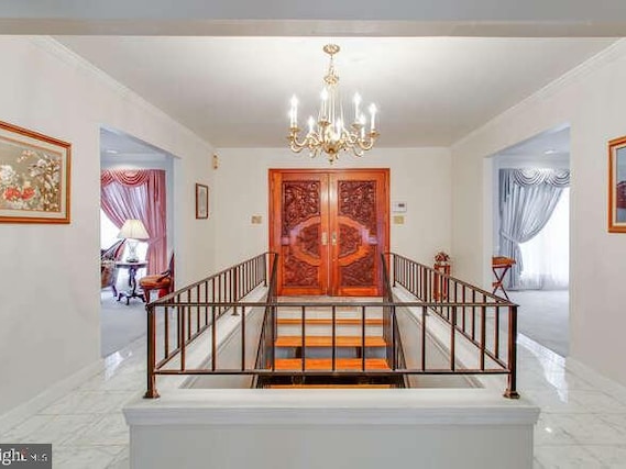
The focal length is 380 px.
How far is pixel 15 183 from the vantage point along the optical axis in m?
2.45

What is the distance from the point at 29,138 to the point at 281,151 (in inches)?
154

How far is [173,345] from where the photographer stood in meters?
3.72

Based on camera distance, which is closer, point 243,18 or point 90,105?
point 243,18

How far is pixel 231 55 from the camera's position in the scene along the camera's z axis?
282 cm

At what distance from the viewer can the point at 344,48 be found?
8.91 feet

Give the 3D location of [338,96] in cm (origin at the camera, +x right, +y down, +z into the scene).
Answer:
(25, -137, 371)

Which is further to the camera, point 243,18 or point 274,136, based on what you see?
point 274,136

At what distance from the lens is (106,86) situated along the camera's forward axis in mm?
3308

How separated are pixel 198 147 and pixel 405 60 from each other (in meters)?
3.53

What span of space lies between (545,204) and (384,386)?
5.46 metres

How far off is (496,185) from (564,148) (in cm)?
124

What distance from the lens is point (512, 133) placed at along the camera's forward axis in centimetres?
406

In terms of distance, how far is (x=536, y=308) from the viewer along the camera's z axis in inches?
222

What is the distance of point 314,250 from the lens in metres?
6.13

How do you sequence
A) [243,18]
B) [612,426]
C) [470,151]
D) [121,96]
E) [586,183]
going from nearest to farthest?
[243,18] < [612,426] < [586,183] < [121,96] < [470,151]

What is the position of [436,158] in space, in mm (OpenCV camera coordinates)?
(2004, -1232, 6049)

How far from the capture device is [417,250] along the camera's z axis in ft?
19.7

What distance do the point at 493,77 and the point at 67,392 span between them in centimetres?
413

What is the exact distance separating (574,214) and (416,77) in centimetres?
177

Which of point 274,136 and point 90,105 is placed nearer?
point 90,105

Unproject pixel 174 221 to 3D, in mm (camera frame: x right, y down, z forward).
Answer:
(-1776, -171, 4935)

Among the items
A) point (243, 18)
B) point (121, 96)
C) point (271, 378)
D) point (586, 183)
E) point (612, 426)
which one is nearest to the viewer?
point (243, 18)
